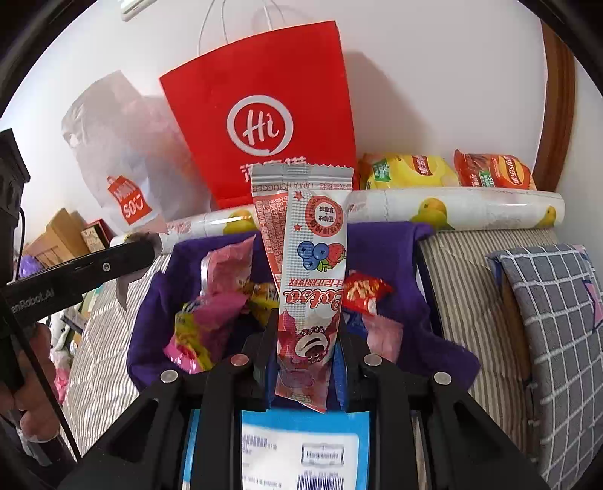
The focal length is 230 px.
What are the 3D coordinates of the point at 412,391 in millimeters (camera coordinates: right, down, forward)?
(36, 46, 64)

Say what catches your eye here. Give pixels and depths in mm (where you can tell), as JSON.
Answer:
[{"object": "blue-edged mailer", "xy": [301, 449], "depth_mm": 114}, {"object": "red paper bag", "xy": [263, 121], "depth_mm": 242}, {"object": "grey checked pillow", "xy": [557, 320]}]

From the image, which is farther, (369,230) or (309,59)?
(369,230)

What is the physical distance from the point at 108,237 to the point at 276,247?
2.806 feet

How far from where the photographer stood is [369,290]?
0.211 metres

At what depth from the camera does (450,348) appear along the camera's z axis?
0.501 feet

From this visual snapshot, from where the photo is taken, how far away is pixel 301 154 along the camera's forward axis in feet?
0.902

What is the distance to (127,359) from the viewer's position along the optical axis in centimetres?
19.3

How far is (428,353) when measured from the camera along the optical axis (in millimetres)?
165

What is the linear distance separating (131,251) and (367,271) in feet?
0.765

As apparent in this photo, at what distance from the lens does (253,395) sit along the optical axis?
65 millimetres

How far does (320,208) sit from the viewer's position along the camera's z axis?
0.076 metres

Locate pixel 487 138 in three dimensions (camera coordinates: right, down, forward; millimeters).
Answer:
(359, -236, 311)

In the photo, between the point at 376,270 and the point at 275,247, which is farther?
the point at 376,270

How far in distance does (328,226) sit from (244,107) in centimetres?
23.8

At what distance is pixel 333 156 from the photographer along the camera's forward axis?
0.275 m

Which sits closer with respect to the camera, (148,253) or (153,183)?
(148,253)

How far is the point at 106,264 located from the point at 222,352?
0.483 ft
